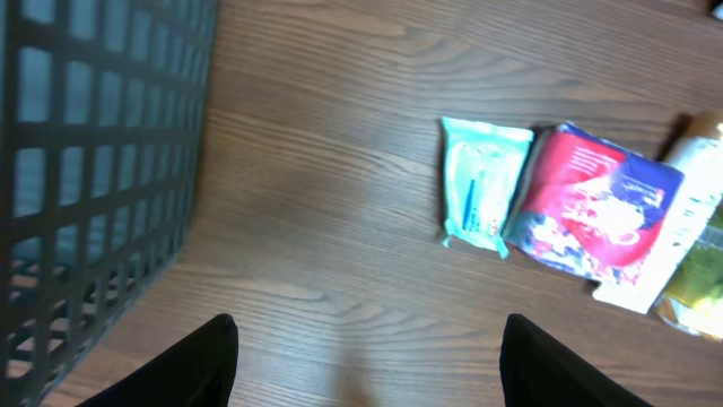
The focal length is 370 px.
1. Q: lateral offset of the teal packet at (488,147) from the end effector's fingertips. Answer in a sentence.
The left/right gap between the gripper fingers and the teal packet measures 4.7 inches to the right.
2. The teal packet — how far ahead of the fingertips along the approach axis? Answer in a sentence.
The teal packet lies ahead of the gripper tips, along the gripper axis, by 10.6 inches.
